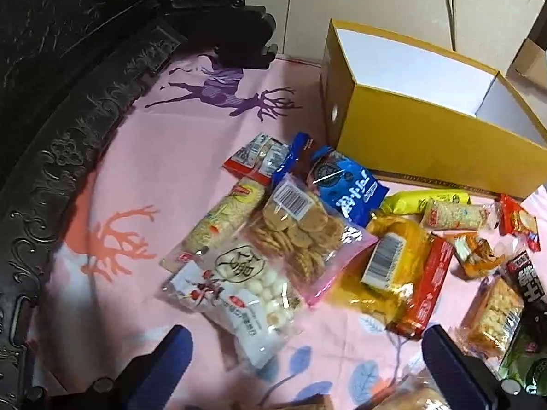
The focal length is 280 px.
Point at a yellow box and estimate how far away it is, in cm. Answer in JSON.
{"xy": [415, 110], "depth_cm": 22.9}
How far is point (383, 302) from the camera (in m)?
0.254
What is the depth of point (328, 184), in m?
0.275
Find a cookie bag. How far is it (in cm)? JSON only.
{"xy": [233, 284], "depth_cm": 20.3}
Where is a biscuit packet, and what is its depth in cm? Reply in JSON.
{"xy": [294, 228], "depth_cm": 24.5}
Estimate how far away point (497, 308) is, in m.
0.240
